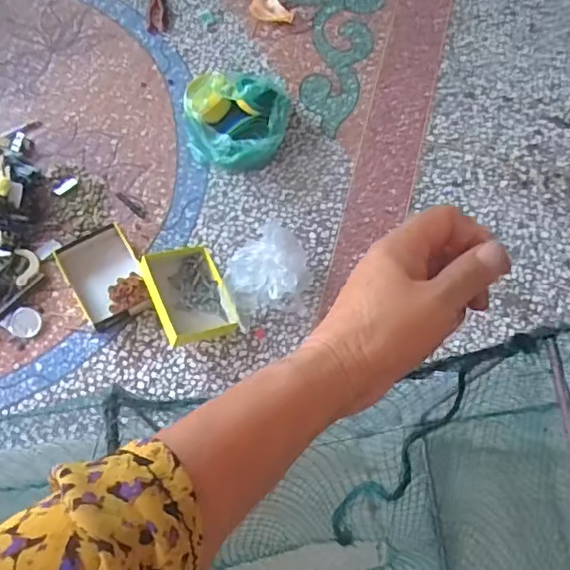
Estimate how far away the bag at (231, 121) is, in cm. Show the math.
Opposite edges: (183, 110), (291, 110)
Physical span ≈ 27.4 cm
Apparent span = 291 − 183 = 108 px
Focal length ≈ 590 px
Depth = focal length × physical span ÷ apparent span = 590 × 27.4 ÷ 108 = 149.7 cm
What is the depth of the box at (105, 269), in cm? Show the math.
Opposite edges: (84, 235), (125, 318)
Physical span ≈ 21.8 cm
Apparent span = √((125 − 84)² + (318 − 235)²) = 93 px
Depth = focal length × physical span ÷ apparent span = 590 × 21.8 ÷ 93 = 138.3 cm
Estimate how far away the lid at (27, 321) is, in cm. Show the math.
Opposite edges: (8, 324), (42, 324)
Physical span ≈ 7.9 cm
Apparent span = 42 − 8 = 34 px
Depth = focal length × physical span ÷ apparent span = 590 × 7.9 ÷ 34 = 137.1 cm
